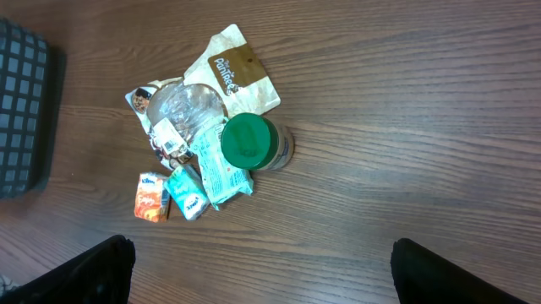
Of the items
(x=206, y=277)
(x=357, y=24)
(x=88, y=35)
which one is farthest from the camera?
(x=88, y=35)

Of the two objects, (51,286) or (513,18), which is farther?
(513,18)

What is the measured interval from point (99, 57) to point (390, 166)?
1.974 ft

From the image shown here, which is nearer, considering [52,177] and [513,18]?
[513,18]

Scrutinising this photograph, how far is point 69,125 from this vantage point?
23.58 inches

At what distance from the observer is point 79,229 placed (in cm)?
55.9

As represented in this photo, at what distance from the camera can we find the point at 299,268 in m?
0.364

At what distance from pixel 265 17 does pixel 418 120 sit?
0.264m

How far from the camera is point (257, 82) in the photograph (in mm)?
392

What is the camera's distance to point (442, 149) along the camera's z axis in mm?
307

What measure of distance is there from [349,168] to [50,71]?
65.4 cm

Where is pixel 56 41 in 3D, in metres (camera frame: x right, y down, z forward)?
(-0.505, -0.260, 0.646)

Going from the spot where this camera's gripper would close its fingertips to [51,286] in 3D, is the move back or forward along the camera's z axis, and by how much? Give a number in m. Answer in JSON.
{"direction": "back", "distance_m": 0.034}

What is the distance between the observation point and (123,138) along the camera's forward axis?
20.57 inches

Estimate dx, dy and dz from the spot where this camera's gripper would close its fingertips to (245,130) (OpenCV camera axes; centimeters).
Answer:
(-2.6, -5.8, 22.2)

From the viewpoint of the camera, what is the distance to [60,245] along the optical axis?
22.88 inches

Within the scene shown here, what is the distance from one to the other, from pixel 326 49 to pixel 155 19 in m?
0.342

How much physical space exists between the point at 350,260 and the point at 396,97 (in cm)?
20.8

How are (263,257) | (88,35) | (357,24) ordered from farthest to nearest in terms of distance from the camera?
(88,35)
(263,257)
(357,24)

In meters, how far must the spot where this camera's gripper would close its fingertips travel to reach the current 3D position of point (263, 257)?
0.314

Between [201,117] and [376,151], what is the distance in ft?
0.838

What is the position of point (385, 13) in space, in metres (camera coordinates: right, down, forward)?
(0.149, -0.173, 0.343)

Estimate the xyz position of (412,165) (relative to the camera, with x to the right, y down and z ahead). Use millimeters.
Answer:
(169, 18, 318)

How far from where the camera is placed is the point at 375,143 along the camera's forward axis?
0.336 meters

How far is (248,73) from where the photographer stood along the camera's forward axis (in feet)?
1.292

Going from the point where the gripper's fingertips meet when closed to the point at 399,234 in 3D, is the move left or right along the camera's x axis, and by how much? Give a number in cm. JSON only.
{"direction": "right", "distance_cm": 15.4}

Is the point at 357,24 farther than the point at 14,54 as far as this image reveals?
No
